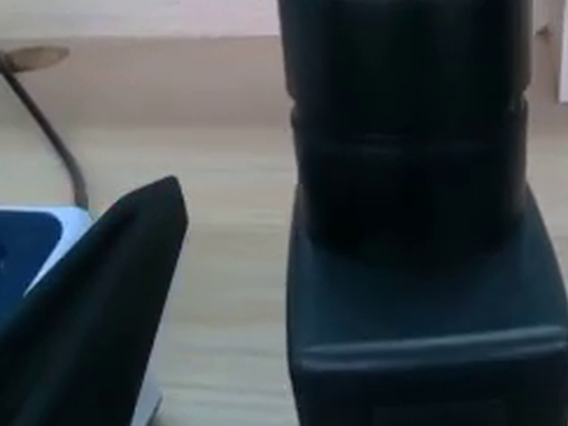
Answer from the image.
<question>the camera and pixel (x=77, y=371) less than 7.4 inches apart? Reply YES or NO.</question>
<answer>YES</answer>
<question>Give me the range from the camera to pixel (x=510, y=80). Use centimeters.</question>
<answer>8.8 centimeters</answer>
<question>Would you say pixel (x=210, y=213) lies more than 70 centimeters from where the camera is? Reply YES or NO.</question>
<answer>NO</answer>
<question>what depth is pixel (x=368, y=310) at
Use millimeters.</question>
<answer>92 millimeters</answer>
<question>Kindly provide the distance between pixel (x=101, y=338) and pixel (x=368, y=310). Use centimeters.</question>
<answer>3.3 centimeters</answer>
